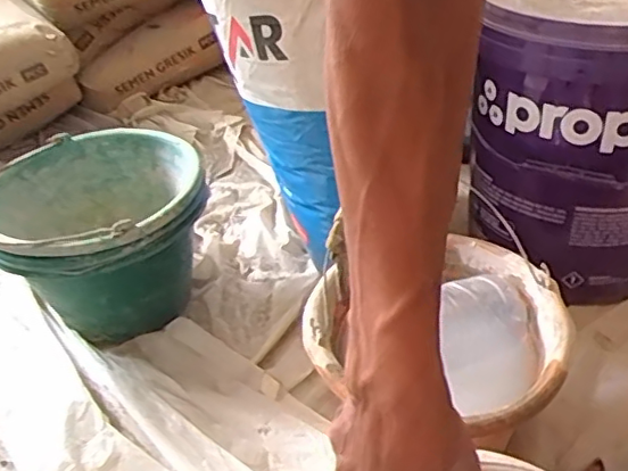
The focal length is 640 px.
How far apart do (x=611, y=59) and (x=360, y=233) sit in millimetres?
489

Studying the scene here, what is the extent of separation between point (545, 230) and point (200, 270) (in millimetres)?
479

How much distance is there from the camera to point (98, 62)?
1.37 meters

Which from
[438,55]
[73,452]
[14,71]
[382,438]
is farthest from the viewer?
[14,71]

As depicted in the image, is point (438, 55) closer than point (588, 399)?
Yes

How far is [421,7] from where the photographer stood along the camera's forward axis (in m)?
0.27

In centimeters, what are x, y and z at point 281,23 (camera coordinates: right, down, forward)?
(-3.4, -22.1, 67.1)

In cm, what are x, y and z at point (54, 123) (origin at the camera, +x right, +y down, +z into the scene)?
(-53.8, -23.2, 135.4)

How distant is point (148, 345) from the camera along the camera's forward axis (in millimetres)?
823

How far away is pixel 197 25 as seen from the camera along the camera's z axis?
1437 millimetres

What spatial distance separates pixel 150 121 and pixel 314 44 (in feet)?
2.56

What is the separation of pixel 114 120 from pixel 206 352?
30.24 inches

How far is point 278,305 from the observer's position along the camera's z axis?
87.3cm

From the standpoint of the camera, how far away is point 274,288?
0.90m

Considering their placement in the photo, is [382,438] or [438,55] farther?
[382,438]

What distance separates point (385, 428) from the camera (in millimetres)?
319

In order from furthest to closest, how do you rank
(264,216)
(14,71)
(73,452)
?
1. (14,71)
2. (264,216)
3. (73,452)

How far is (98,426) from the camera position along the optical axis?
0.70m

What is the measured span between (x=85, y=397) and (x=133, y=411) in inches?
2.39

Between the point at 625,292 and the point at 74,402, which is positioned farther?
the point at 625,292

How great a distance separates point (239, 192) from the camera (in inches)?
43.42

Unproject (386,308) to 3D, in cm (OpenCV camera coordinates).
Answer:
(3.4, 3.5, 30.2)

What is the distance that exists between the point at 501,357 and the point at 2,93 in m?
1.02
